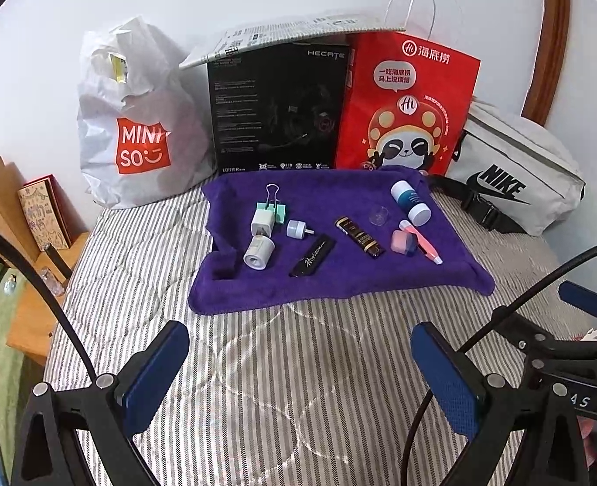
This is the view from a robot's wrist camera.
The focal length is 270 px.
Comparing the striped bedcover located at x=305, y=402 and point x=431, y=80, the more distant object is point x=431, y=80.
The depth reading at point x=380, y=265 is 0.332 metres.
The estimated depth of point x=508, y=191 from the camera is 0.389 metres.
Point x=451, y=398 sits 0.069 metres from the camera.
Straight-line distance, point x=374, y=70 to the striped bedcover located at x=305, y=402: 0.432 metres.
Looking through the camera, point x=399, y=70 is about 0.324 metres away.
